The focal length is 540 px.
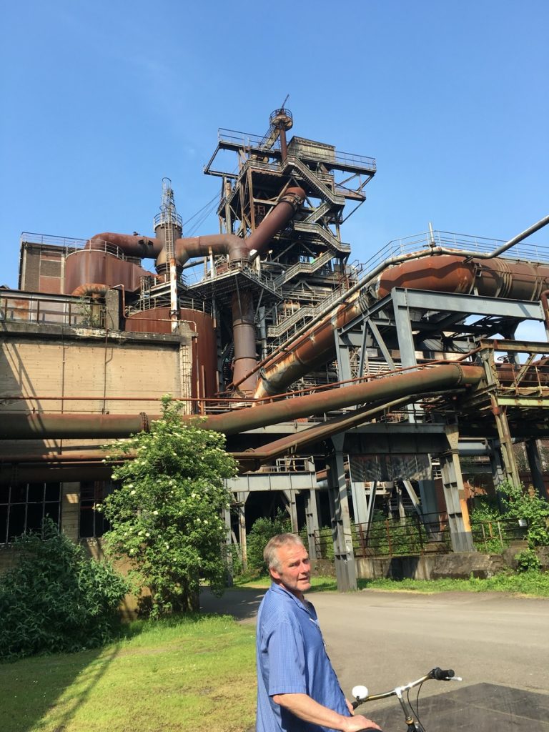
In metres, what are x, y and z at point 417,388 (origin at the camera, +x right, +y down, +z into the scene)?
(4.53, 0.72, 17.25)

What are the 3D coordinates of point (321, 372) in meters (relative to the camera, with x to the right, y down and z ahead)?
(3.57, 0.46, 41.31)

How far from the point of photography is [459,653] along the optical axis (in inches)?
289

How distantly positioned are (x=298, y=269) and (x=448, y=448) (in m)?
28.5

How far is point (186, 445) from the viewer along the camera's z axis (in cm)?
1250

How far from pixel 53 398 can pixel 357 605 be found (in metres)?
9.41

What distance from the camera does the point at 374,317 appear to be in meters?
21.7

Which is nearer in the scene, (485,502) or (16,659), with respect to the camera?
(16,659)

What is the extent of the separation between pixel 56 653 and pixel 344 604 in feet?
24.6

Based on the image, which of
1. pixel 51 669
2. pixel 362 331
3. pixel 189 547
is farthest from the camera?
pixel 362 331

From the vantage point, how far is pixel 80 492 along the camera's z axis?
14.6 metres

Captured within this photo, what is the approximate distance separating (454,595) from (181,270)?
2823 cm

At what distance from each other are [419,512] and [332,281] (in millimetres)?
25611

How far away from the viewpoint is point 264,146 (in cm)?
5031

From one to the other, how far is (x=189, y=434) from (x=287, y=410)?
4.05 m

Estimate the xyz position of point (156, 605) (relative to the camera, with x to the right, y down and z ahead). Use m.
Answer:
(-2.57, 5.19, 11.78)

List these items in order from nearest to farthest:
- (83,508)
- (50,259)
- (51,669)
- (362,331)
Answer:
(51,669) → (83,508) → (362,331) → (50,259)

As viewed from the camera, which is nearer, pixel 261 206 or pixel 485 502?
pixel 485 502

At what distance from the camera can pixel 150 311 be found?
1251 inches

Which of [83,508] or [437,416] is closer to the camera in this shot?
[83,508]

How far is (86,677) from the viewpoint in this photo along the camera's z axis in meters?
7.61

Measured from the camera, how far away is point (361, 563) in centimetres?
2155

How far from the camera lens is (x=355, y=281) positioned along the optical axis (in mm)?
46188
